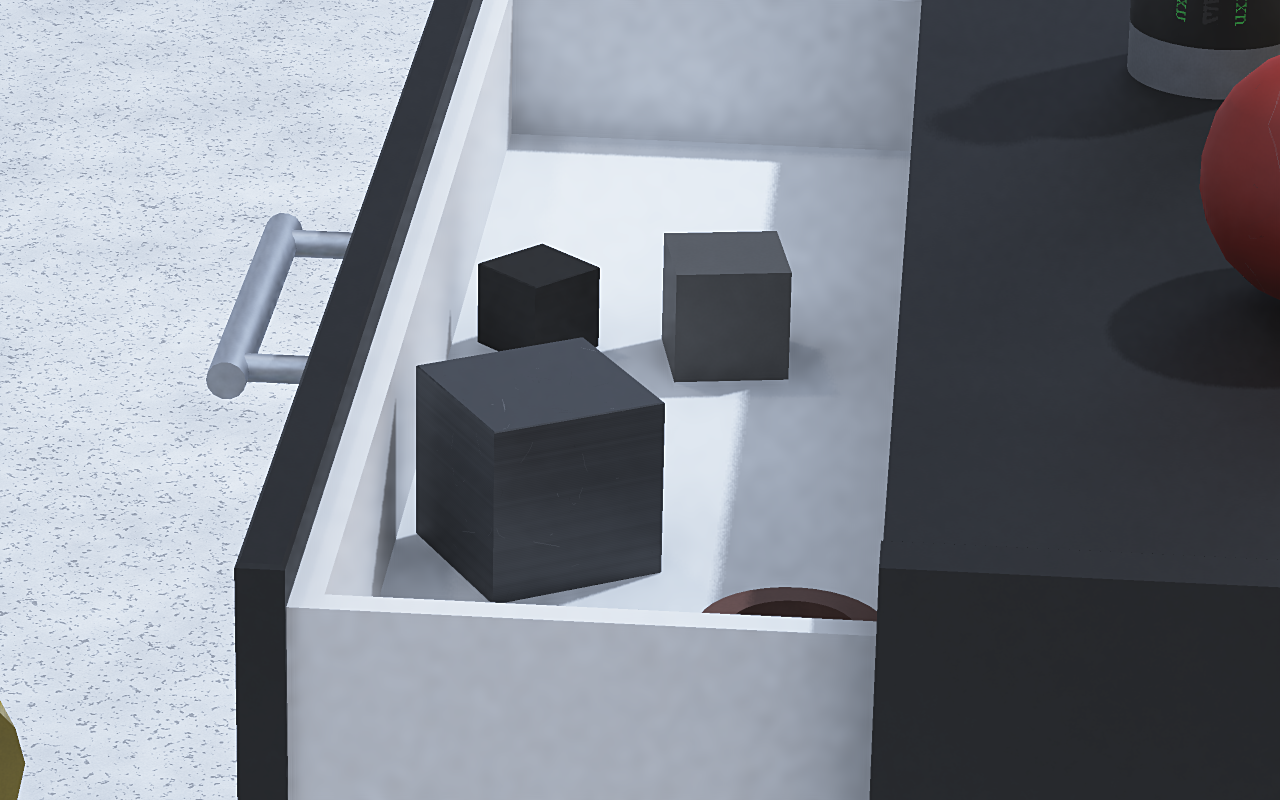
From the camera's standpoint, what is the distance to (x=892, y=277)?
5.016ft

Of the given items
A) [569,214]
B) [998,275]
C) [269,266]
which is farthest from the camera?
[569,214]

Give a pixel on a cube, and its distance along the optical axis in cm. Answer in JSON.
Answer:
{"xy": [726, 306], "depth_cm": 144.3}

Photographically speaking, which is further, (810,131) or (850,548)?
(810,131)

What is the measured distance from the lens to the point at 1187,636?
1148mm

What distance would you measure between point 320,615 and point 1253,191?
0.264 metres

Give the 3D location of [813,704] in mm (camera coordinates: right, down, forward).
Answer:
(41, 72, 1188)

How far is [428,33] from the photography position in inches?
60.57

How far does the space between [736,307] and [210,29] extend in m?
1.392

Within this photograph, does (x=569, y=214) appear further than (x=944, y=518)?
Yes

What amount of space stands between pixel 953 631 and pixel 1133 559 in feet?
0.146

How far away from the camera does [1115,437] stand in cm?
121.9

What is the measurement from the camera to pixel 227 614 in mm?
2106

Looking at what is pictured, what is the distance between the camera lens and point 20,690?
203.7 cm

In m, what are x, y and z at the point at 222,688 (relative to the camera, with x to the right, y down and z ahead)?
(-0.169, 0.117, 2.042)

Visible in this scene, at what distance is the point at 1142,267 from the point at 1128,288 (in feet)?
0.052

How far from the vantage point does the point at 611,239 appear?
61.17 inches

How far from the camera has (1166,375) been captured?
4.120 feet
